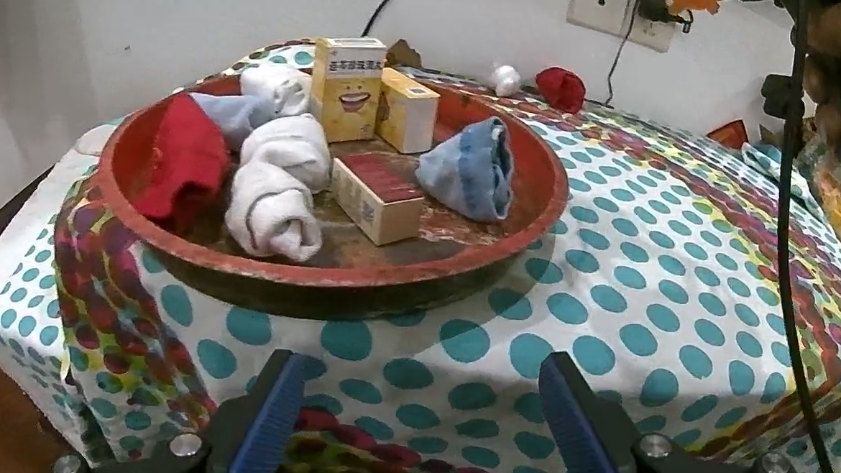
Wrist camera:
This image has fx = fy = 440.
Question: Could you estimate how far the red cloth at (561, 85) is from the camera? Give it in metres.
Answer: 0.536

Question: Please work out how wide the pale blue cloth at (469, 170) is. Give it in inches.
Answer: 2.5

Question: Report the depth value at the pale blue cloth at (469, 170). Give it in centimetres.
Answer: 27.3

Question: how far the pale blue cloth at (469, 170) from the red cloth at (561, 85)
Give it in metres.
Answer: 0.343

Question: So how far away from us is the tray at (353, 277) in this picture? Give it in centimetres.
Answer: 17.5

